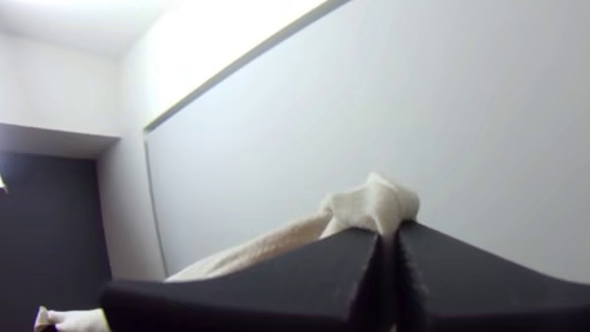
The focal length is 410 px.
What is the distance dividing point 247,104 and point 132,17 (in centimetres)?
77.6

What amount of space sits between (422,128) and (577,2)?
390 mm

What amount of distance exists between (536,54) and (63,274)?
1.927 meters

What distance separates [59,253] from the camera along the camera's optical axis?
1.603 metres

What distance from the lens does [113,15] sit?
1430 millimetres

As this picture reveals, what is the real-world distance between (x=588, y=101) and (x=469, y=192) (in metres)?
0.276

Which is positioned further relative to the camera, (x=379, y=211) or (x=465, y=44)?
(x=465, y=44)

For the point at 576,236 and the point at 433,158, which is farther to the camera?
the point at 433,158

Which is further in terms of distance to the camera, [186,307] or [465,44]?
[465,44]

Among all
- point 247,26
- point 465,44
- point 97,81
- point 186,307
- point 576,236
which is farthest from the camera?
point 97,81

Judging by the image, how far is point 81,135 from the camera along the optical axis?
157.2 cm

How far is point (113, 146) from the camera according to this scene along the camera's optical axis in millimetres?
1684

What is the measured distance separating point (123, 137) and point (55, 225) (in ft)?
1.821

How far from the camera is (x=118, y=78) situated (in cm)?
169.5

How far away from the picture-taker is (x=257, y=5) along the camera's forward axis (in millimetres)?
1089

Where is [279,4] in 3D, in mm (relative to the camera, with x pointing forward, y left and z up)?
(1030, 54, 429)

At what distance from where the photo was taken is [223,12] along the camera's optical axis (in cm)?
119.5

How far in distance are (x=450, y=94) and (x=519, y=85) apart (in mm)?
137

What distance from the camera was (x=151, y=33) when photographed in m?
1.509

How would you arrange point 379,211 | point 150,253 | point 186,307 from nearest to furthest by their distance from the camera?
1. point 186,307
2. point 379,211
3. point 150,253

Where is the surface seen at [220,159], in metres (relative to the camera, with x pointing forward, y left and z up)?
(1.162, 0.216, 0.016)

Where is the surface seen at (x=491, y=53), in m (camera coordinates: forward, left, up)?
(0.662, -0.359, 0.207)

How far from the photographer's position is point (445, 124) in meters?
0.726
